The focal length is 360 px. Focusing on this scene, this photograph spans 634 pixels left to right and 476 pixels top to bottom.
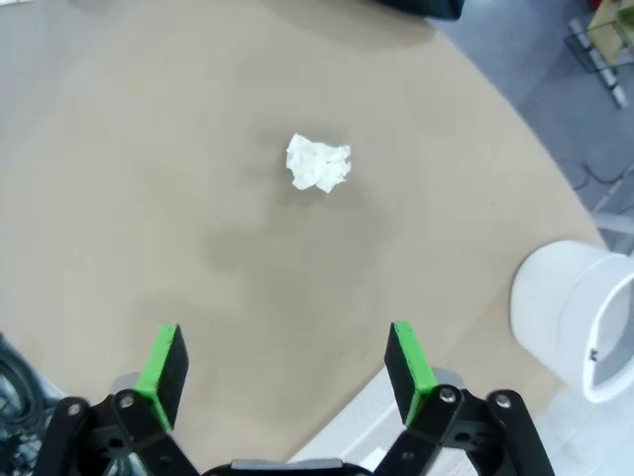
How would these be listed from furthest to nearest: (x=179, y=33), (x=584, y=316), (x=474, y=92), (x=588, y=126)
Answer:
(x=588, y=126)
(x=474, y=92)
(x=179, y=33)
(x=584, y=316)

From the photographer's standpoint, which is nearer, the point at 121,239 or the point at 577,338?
the point at 577,338

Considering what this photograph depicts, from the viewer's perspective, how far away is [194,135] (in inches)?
12.06

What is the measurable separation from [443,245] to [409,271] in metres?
0.043

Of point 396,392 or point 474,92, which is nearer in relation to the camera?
point 396,392

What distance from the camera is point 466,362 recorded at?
1.238ft

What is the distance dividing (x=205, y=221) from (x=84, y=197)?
5.22 inches

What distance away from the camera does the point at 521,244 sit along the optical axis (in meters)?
0.355

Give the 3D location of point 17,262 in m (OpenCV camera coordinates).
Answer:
(-0.344, 0.018, 0.311)

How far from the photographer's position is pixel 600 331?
319 millimetres

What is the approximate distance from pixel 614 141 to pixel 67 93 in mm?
2029

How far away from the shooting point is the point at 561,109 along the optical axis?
1.241 meters

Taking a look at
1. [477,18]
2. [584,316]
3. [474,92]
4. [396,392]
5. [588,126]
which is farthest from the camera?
[588,126]

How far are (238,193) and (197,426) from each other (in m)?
0.268

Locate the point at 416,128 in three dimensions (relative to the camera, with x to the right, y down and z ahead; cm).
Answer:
(9.4, -11.2, 32.1)

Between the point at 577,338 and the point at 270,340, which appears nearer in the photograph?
the point at 577,338

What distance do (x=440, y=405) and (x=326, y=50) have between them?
0.307 meters

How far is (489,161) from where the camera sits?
33.3 cm

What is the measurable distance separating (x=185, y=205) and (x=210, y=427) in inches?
9.88

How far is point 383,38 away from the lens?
30.1 cm

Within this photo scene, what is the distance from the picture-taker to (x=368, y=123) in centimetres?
31.7

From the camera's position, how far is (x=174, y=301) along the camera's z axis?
1.102 ft

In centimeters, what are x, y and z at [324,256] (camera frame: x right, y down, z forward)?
(0.7, 0.9, 33.9)
